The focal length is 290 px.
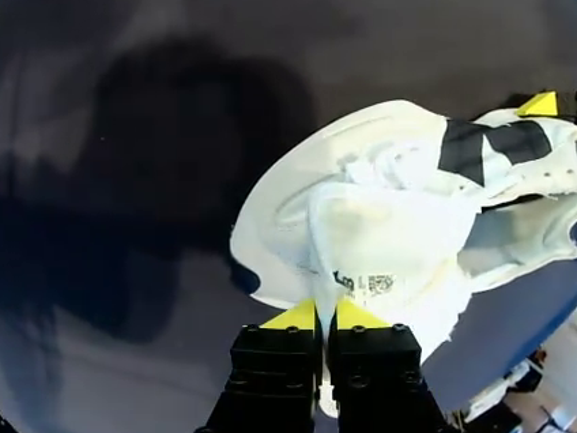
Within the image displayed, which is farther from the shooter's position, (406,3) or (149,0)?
(406,3)

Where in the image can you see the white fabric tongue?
(391,243)

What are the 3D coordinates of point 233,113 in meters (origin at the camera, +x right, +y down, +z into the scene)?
(-0.033, -0.058, 0.158)

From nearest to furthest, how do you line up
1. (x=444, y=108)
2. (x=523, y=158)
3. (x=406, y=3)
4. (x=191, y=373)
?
(x=523, y=158) < (x=406, y=3) < (x=444, y=108) < (x=191, y=373)

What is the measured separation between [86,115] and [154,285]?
0.12 m

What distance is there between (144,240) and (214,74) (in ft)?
0.36

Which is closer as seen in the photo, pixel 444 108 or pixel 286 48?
pixel 286 48

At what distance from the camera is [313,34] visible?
0.15 meters

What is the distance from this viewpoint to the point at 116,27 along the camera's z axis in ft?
0.41

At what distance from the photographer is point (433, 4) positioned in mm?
152

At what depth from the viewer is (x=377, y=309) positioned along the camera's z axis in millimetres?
127

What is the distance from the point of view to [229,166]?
0.17 metres

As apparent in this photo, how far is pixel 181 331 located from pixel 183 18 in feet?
0.69

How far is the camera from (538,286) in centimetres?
27.9

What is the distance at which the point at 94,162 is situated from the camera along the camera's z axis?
15.0 centimetres

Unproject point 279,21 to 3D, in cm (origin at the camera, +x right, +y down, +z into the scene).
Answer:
(-0.9, -11.6, 14.4)

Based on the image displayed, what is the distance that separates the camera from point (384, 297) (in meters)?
0.12

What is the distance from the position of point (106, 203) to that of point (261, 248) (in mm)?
110
